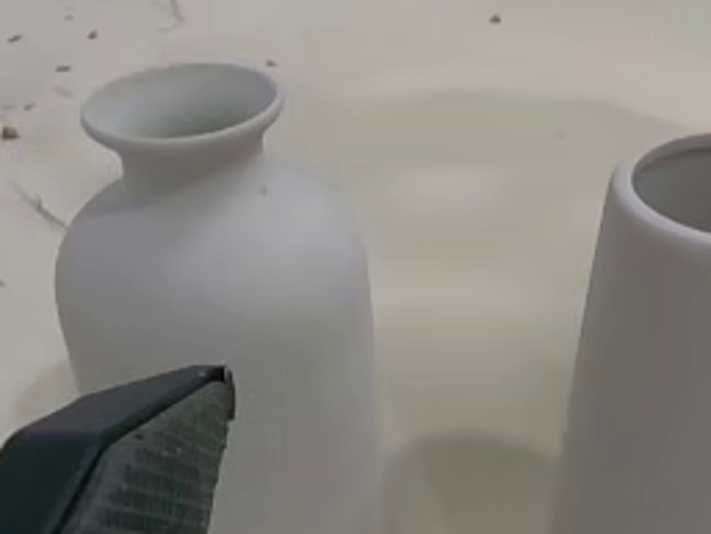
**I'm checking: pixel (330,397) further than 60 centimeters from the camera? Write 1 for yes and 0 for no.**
0

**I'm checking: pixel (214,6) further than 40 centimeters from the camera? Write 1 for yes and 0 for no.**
1

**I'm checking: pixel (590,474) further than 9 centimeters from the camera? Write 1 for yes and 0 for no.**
1

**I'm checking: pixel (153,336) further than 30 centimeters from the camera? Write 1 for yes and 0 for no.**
0

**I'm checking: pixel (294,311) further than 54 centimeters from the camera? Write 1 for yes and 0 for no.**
0

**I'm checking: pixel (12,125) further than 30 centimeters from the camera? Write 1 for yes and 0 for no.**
1

